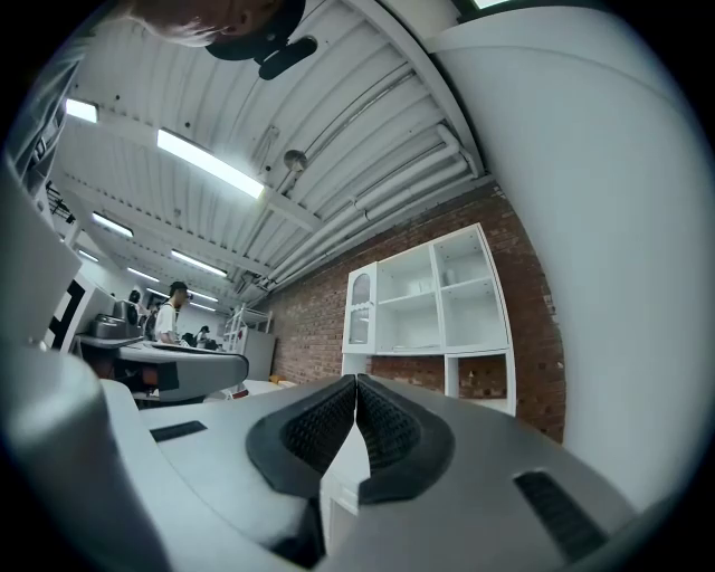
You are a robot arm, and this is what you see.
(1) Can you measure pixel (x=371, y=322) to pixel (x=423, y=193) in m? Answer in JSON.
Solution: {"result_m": 1.169}
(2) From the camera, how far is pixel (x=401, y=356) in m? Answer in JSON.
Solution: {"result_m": 1.172}
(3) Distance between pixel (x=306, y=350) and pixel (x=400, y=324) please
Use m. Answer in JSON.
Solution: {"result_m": 1.396}
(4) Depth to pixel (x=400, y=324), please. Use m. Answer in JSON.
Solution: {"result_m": 1.192}
